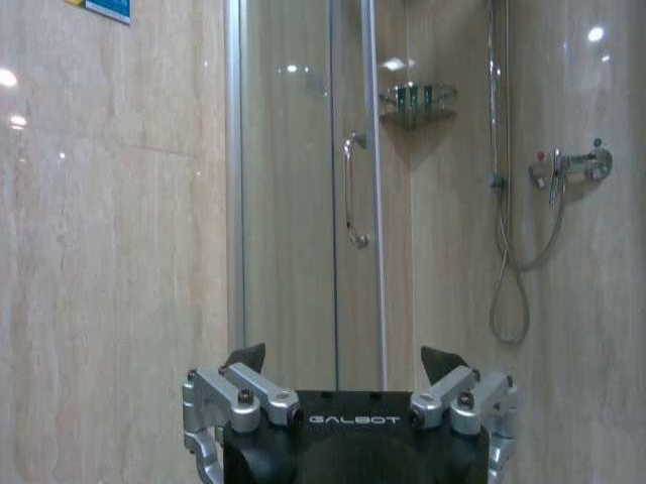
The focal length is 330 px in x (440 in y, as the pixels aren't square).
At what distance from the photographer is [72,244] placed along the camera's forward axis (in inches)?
26.31

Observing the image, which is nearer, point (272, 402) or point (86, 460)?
point (272, 402)

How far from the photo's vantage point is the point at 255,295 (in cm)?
86.1

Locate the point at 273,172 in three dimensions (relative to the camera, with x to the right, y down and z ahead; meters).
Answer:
(-0.128, -0.134, 0.795)

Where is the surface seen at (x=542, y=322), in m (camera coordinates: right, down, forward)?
(0.715, 0.186, 1.084)

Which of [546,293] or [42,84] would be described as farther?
[546,293]

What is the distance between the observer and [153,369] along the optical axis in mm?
763

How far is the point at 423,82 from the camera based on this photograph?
1396 millimetres

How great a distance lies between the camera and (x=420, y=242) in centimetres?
140.9

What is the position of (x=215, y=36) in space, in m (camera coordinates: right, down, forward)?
(-0.295, -0.421, 0.876)

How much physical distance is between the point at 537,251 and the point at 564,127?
0.307 metres

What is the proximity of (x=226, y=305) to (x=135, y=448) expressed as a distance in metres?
0.310

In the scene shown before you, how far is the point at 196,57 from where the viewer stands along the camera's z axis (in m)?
0.840

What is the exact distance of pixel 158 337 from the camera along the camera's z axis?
772 mm

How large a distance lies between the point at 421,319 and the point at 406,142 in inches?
22.60

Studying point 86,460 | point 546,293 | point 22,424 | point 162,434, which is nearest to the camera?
point 22,424

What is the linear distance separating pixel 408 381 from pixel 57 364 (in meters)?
1.171

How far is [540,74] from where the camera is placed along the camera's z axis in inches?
43.01

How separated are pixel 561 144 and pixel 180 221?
1156 millimetres

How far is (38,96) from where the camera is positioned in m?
0.641

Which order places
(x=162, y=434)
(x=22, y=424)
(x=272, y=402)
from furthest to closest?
(x=162, y=434), (x=22, y=424), (x=272, y=402)

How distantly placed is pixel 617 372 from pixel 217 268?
1153 mm

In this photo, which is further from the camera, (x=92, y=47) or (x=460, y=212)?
(x=460, y=212)
